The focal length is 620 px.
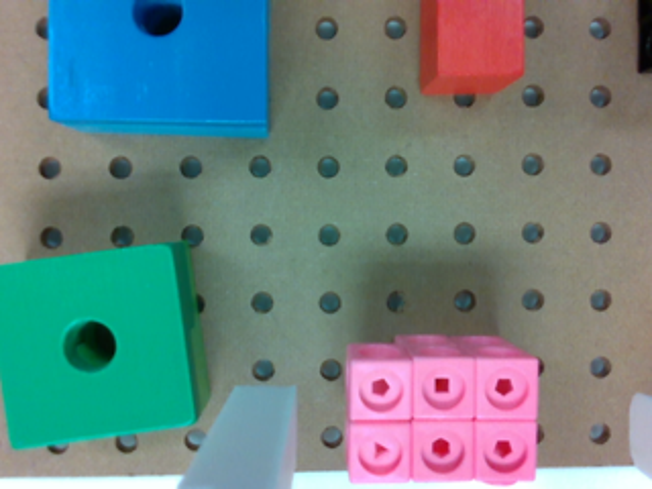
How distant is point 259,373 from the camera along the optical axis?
0.230 metres

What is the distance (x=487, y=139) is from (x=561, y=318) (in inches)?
2.79

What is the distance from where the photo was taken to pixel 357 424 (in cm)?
19.0

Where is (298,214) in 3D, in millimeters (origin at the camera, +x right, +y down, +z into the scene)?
(-11, -10, 226)

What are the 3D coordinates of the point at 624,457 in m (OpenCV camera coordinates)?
(0.110, 0.079, 0.233)

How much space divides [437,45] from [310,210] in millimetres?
71

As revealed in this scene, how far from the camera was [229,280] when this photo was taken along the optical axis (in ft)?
0.742

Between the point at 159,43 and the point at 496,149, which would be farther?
the point at 496,149

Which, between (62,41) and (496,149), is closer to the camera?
(62,41)

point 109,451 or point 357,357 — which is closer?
point 357,357

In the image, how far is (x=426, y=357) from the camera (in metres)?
0.192

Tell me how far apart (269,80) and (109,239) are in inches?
3.19

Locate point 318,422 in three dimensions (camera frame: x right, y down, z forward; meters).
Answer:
(-0.003, 0.065, 0.228)

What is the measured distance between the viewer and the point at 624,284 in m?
0.231

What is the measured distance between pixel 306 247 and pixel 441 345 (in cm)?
5.9

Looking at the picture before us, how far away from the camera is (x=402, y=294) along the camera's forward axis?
228 mm

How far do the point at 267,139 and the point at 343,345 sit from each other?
80 mm

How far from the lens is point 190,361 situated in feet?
0.656

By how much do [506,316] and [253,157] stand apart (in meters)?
0.109

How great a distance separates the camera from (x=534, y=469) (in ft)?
0.632

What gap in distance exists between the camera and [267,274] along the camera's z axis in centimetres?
22.7
